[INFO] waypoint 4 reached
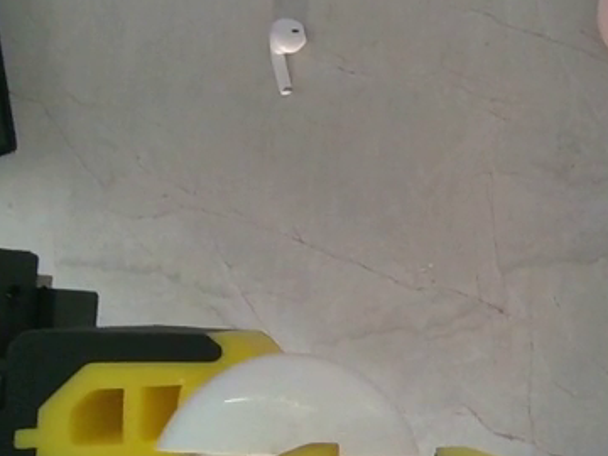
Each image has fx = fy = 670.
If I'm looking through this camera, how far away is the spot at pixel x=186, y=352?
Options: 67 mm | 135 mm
135 mm
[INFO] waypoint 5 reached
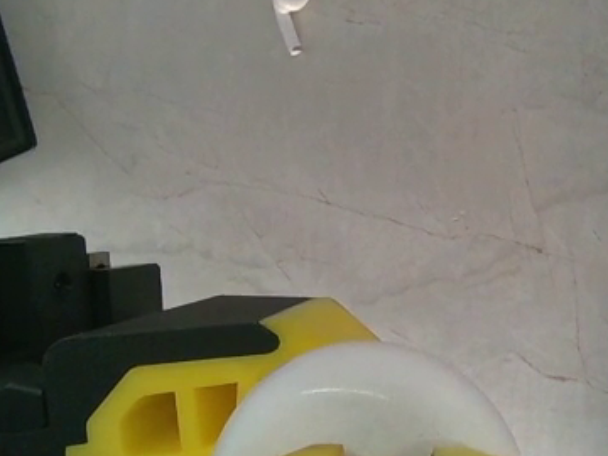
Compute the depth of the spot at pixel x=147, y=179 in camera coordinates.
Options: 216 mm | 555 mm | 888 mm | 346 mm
346 mm
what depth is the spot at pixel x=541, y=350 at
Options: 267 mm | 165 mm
267 mm
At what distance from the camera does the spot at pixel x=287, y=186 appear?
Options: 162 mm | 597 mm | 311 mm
311 mm
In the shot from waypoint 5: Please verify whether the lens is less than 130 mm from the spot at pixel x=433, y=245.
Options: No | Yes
No
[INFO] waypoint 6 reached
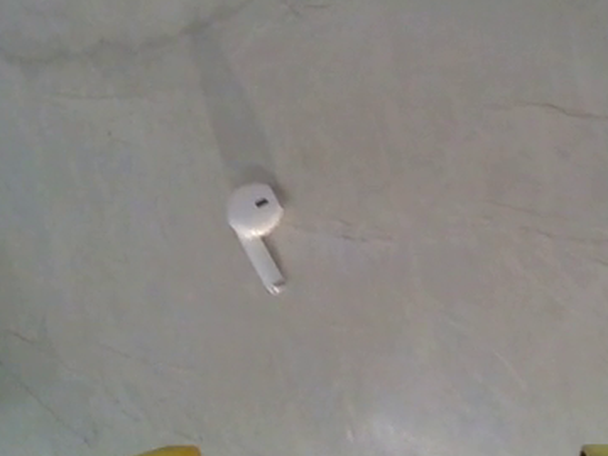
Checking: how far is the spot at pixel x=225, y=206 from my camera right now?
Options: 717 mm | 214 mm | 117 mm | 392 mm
214 mm
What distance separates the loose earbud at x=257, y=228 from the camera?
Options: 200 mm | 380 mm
200 mm
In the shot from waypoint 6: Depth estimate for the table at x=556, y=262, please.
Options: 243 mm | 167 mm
167 mm
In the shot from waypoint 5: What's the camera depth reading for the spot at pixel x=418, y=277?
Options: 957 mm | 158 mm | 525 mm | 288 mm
288 mm
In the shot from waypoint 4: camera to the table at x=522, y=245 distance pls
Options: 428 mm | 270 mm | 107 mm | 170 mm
270 mm
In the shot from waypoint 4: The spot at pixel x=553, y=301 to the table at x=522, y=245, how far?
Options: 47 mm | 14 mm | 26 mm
26 mm
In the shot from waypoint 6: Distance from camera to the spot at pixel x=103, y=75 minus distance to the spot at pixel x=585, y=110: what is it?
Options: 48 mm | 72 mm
72 mm
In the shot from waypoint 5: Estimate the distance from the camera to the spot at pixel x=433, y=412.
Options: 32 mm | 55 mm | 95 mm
95 mm
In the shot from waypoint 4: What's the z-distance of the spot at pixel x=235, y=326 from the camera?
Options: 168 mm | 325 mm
325 mm
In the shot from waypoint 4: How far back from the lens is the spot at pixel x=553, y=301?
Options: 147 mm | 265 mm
265 mm
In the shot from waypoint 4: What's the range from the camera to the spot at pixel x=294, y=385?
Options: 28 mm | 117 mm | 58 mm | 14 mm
117 mm
